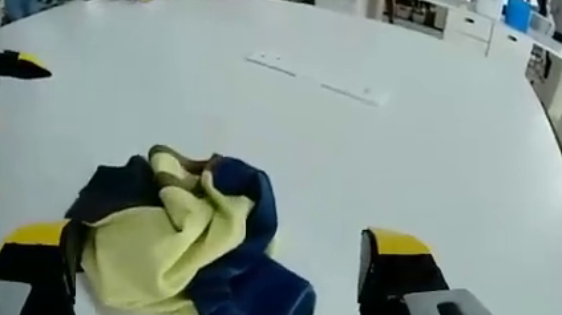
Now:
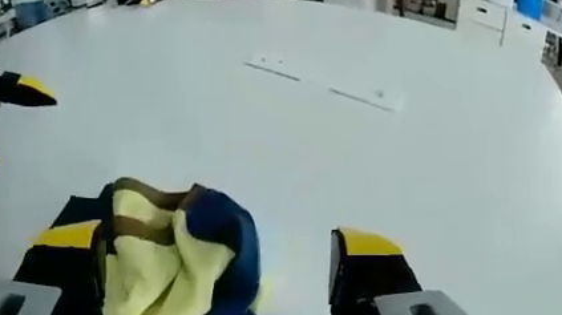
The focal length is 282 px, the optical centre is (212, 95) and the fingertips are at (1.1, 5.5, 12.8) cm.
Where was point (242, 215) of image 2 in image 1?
[260, 173]
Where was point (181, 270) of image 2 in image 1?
[216, 213]
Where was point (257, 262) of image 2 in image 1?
[274, 207]
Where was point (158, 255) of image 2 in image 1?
[197, 202]
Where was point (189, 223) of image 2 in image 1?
[215, 182]
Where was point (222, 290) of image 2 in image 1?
[249, 229]
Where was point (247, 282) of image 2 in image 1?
[268, 223]
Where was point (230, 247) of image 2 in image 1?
[251, 198]
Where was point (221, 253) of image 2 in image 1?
[245, 201]
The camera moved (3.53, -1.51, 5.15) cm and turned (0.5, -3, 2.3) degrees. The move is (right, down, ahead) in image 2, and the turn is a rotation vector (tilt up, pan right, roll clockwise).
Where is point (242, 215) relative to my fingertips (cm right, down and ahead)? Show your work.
Match in image 1: (260, 173)
Lens distortion: too large to triangulate
Estimated depth ≈ 18.3 cm
Right of the camera ≈ 2.1 cm
Down from the camera ≈ 8.3 cm
From the fingertips = (right, down, depth) − fingertips = (2.1, 8.3, 18.3) − (1.1, 5.5, 12.8) = (1.0, 2.8, 5.5) cm
If I closed now, would that point be between the fingertips? no
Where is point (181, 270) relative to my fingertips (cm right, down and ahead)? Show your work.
Match in image 1: (216, 213)
Lens distortion: too large to triangulate
Estimated depth ≈ 14.2 cm
Right of the camera ≈ -1.8 cm
Down from the camera ≈ 10.3 cm
From the fingertips = (right, down, depth) − fingertips = (-1.8, 10.3, 14.2) − (1.1, 5.5, 12.8) = (-2.9, 4.8, 1.4) cm
If I closed now, would that point be between the fingertips? no
